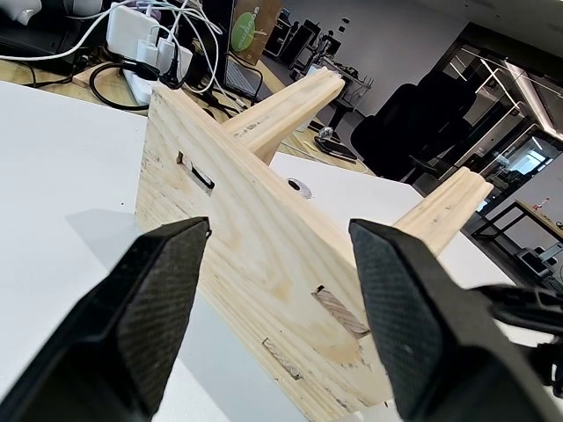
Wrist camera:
Depth of point x=40, y=105 from the viewer (centimetres)? Digits only.
31.4
Which is farther from the spot the photo was taken from, point x=67, y=269 or point x=370, y=290?
point x=67, y=269
Which one is less deep in the scene, point x=259, y=128 or point x=94, y=197?
point x=259, y=128
How far is point x=337, y=154 from me, looking through this camera (centimetres)? Digits only.
80.4
Give me the direct distance from point x=94, y=197 to point x=67, y=269. [centimetres] Digits only.
8.5
Please estimate how far point x=259, y=128 lies from point x=40, y=105. [centimetres] Digits only.
29.4
